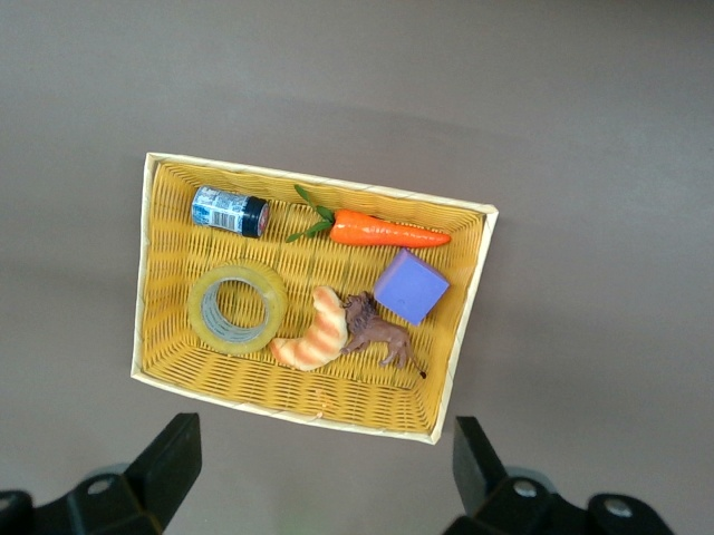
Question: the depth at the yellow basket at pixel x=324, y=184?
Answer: 46.5 cm.

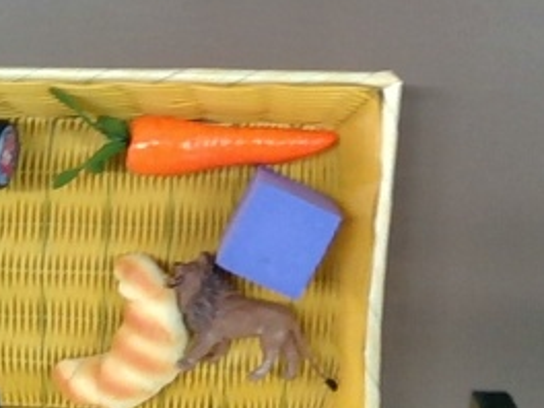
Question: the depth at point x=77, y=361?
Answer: 58.9 cm.

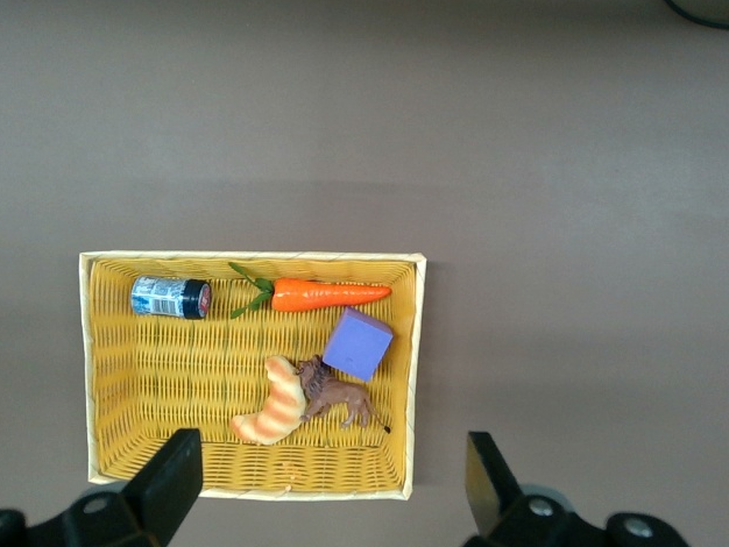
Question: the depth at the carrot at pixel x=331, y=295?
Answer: 54.0 cm.

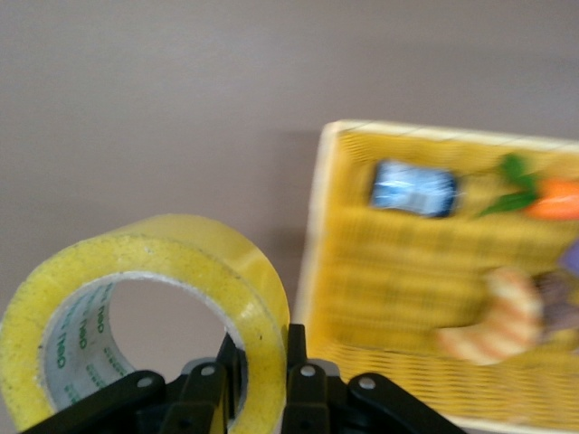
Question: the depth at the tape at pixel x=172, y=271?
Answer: 13.1 cm.

